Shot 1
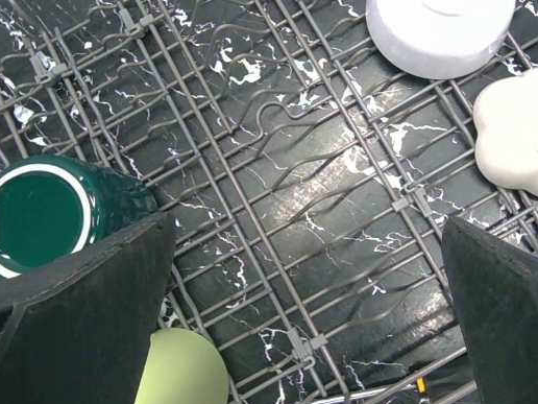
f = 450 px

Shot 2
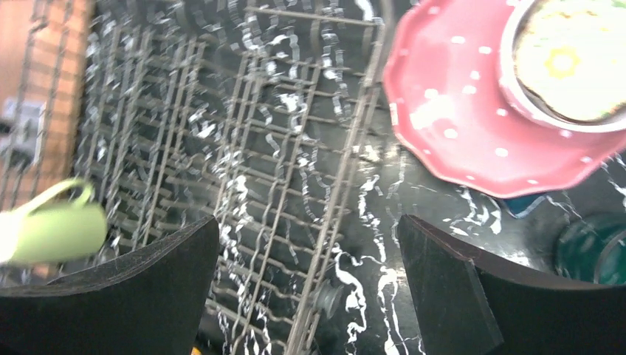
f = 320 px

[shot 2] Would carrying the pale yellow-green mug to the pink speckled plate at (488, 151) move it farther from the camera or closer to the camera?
closer

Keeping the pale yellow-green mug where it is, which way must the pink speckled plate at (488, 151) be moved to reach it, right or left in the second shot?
left

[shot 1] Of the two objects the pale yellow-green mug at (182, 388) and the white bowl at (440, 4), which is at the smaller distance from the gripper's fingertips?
the pale yellow-green mug

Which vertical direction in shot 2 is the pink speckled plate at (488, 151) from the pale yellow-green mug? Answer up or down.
up

